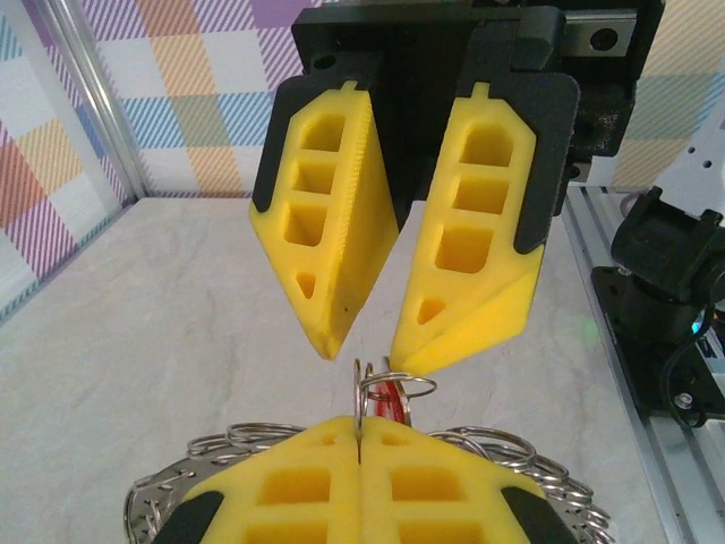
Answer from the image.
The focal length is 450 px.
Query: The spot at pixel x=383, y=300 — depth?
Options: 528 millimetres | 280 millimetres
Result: 528 millimetres
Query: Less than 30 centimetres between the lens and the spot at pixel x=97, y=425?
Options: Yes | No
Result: No
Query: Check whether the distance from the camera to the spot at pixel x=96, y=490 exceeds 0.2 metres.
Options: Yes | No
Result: Yes
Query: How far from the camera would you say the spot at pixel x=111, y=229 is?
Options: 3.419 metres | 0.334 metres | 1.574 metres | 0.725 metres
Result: 0.725 metres
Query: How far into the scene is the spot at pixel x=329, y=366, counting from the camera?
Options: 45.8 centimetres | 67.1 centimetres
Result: 45.8 centimetres
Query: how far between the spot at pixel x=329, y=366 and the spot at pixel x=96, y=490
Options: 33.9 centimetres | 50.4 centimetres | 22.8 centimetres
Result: 22.8 centimetres
